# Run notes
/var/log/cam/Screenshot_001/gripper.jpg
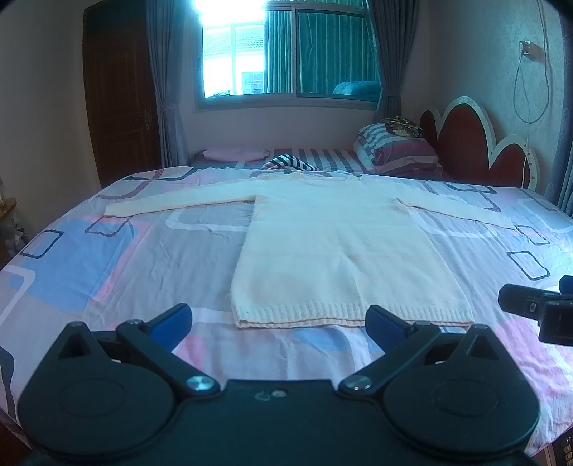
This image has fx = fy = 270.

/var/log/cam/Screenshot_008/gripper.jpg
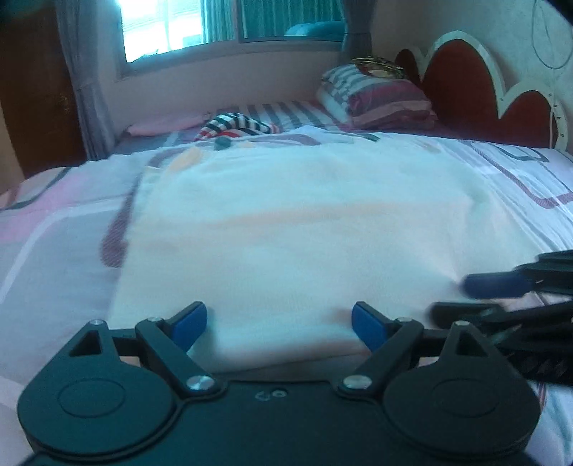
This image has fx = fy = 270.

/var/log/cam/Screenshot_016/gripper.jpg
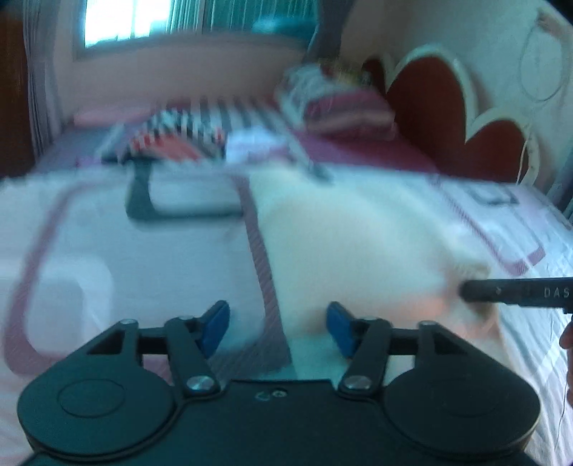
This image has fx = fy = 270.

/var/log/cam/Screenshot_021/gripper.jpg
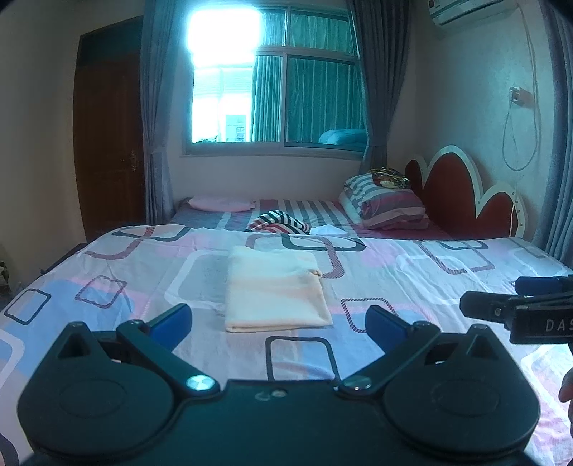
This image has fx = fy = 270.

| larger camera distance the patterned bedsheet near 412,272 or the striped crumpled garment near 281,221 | striped crumpled garment |
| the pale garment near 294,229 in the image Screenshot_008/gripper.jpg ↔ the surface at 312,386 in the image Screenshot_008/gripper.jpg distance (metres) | 0.16 |
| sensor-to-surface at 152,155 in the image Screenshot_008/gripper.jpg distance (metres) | 0.37 |
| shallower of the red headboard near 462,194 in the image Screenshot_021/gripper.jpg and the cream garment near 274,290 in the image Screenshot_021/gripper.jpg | cream garment |
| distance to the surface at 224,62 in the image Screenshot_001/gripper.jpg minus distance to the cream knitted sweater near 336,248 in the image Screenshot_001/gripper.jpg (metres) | 1.46 |
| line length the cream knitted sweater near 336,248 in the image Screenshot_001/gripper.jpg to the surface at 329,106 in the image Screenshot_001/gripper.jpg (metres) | 1.94 |
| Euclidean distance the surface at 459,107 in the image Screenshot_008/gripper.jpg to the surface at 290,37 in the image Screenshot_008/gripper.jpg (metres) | 1.18 |
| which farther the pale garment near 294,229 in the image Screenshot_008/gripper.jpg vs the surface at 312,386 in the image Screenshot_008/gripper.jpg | pale garment near 294,229 in the image Screenshot_008/gripper.jpg |
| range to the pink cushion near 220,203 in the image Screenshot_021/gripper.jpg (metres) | 1.95 |
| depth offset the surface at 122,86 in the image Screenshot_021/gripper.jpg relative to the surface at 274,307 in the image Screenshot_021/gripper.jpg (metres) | 1.26 |
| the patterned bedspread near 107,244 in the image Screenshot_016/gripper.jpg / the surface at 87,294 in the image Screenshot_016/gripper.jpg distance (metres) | 0.05 |
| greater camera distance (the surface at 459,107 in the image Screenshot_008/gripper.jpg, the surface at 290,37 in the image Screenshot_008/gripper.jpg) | surface at 290,37 in the image Screenshot_008/gripper.jpg |
